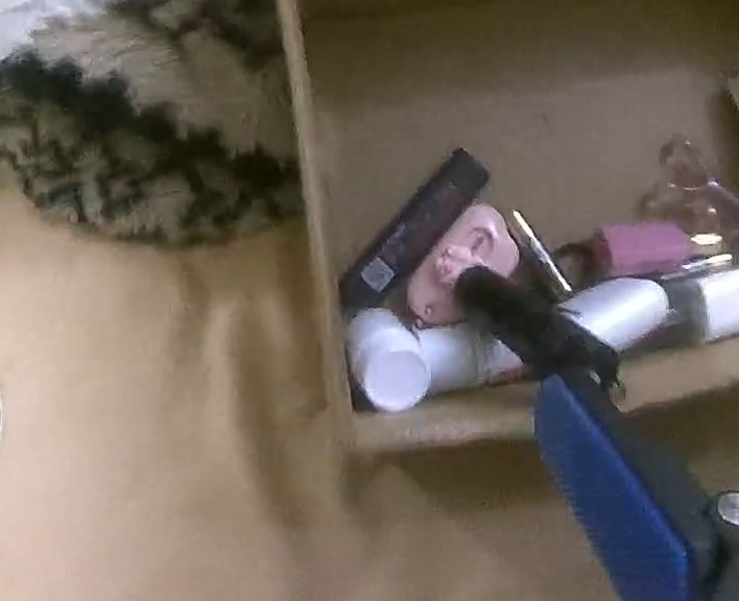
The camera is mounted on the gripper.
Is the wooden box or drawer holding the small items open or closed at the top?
Open at the top

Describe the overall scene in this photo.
A gripper with a blue part reaches from the lower right toward a wooden box or drawer holding an assortment of small items, including white containers, a dark narrow box and pink objects. To the left is a tan, wrinkled fabric surface with a fuzzy dark-and-beige item at the top.

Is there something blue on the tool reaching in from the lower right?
Yes, there is

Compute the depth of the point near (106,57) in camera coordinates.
24.1 centimeters

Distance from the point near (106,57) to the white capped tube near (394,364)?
17.2 centimeters

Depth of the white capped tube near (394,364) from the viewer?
22.2 centimeters

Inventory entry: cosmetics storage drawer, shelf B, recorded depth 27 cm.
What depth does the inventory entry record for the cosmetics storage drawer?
The recorded depth is 27 cm.

